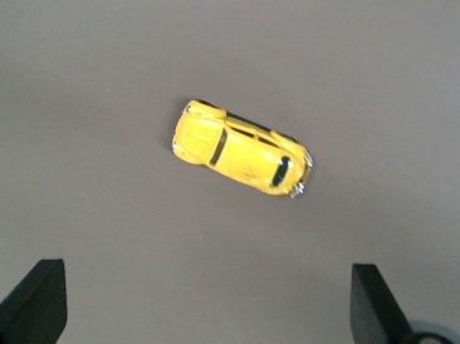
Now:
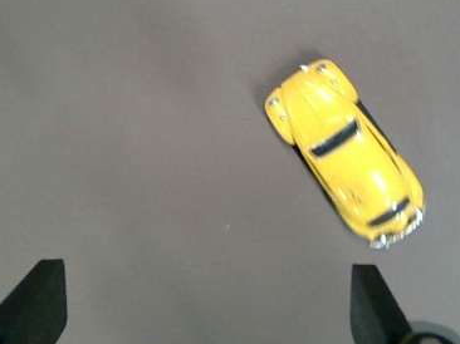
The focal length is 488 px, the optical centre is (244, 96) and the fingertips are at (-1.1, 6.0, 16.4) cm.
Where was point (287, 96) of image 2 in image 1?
[180, 138]
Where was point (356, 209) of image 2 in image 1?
[254, 181]
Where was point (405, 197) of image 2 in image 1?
[284, 156]
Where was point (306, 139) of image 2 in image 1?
[204, 157]
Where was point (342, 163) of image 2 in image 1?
[229, 159]
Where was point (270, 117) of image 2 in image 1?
[177, 155]
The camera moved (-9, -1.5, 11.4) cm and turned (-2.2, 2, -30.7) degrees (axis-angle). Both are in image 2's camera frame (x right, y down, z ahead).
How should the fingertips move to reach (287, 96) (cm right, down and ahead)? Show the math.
In image 1: (180, 138)
Lens distortion: small
Corrected for the turn = (180, 138) rotated by (2.2, -2, 30.7) degrees = (156, 77)
Shift in x = 156 - 287 = -131 px
Pixels from centre = 156 - 244 = -88 px
Depth = (focal length * move right - pixels from centre * move ahead) / shift = (488 * (-9) - (-88) * 11.4) / (-131) = (-4392 - (-1003.2)) / (-131) = -3388.8 / (-131) = 25.9 cm
Right of the camera = (x - centre x) * depth / focal length = (287 - 244) * 25.9 / 488 = 2.3 cm
Down from the camera = (y - centre y) * depth / focal length = (96 - 96) * 25.9 / 488 = 0.0 cm
Offset = (right, down, depth) - fingertips = (2.3, 0.0, 25.9) - (-1.1, 6.0, 16.4) = (3.4, -6.0, 9.5) cm
Is that point where the fingertips would close? no
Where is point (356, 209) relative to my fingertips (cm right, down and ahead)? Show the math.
In image 1: (254, 181)
Lens distortion: small
Corrected for the turn = (254, 181) rotated by (2.2, -2, 30.7) degrees = (198, 152)
Shift in x = 198 - 356 = -158 px
Pixels from centre = 198 - 244 = -46 px
Depth = (focal length * move right - pixels from centre * move ahead) / shift = (488 * (-9) - (-46) * 11.4) / (-158) = (-4392 - (-524.4)) / (-158) = -3867.6 / (-158) = 24.5 cm
Right of the camera = (x - centre x) * depth / focal length = (356 - 244) * 24.5 / 488 = 5.6 cm
Down from the camera = (y - centre y) * depth / focal length = (209 - 96) * 24.5 / 488 = 5.7 cm
Offset = (right, down, depth) - fingertips = (5.6, 5.7, 24.5) - (-1.1, 6.0, 16.4) = (6.7, -0.3, 8.1) cm
Is that point where the fingertips would close? no
